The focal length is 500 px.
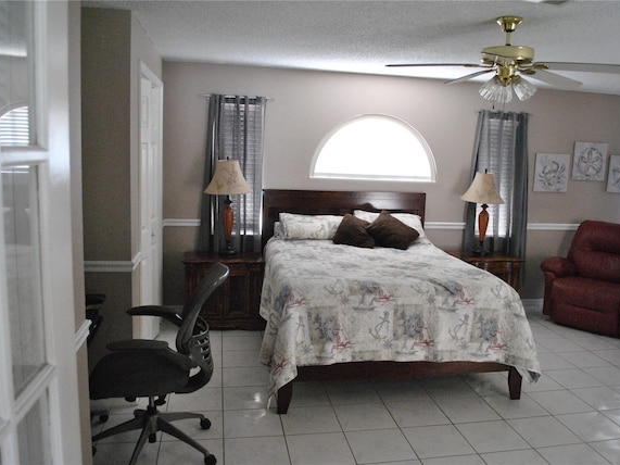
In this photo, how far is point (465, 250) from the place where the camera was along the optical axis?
17.7ft

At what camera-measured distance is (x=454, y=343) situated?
3218 mm

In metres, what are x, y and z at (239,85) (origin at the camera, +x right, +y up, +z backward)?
(-0.67, 1.41, -4.83)

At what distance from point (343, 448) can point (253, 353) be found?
1462 mm

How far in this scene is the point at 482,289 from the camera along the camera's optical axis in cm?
326

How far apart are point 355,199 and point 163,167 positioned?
1901 millimetres

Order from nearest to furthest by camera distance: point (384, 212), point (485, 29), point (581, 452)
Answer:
point (581, 452)
point (485, 29)
point (384, 212)

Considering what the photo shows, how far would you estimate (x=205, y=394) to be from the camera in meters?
3.28

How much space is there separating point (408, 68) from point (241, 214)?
2081mm

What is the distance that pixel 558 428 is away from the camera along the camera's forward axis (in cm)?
297

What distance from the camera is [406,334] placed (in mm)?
3169

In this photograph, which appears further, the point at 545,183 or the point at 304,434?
the point at 545,183

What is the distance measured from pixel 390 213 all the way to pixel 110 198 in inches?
113

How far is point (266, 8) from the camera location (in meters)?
3.00

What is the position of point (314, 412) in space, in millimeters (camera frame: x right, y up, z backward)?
(28, -1112, -3112)

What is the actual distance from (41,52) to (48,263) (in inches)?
16.9

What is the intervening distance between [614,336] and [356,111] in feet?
10.7

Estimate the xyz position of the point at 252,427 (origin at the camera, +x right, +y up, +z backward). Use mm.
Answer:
(-330, -1122, -2902)

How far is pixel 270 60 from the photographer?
4463 mm

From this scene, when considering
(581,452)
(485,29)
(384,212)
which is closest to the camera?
(581,452)

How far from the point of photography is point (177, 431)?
256 cm

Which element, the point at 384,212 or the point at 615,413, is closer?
the point at 615,413
